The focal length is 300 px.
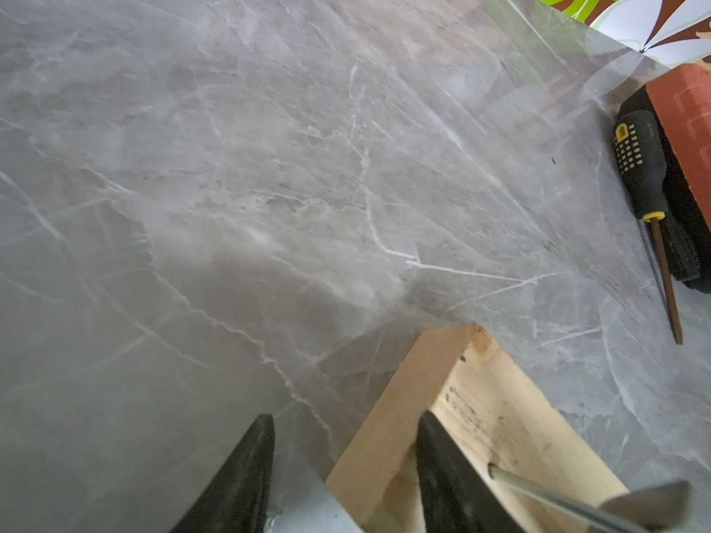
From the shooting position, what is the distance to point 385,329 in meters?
0.150

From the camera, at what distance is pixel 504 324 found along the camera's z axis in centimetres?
18.1

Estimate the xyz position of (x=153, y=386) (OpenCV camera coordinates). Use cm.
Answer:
(-7.4, 4.1, 10.7)

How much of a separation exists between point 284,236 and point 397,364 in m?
0.080

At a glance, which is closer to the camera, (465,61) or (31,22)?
(31,22)

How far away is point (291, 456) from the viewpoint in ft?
0.388

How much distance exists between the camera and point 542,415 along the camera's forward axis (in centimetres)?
12.2

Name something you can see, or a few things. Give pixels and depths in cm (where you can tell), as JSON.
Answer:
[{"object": "screwdriver", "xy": [638, 157], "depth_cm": 27.1}, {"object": "marble table", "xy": [194, 184], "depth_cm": 13.3}, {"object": "nail", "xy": [554, 501]}]

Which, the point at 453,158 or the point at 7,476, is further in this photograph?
the point at 453,158

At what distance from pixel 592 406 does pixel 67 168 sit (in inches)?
11.62

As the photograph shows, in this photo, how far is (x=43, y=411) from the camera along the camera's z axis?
0.307 ft

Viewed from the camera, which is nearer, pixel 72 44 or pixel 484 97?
pixel 72 44

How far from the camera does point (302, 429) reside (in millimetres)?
122

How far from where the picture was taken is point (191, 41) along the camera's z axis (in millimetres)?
152

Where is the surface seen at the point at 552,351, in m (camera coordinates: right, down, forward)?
(0.121, 0.049, 0.190)

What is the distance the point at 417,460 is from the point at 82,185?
15.7cm

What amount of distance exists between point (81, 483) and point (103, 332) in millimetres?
45

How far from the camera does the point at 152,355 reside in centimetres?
10.9
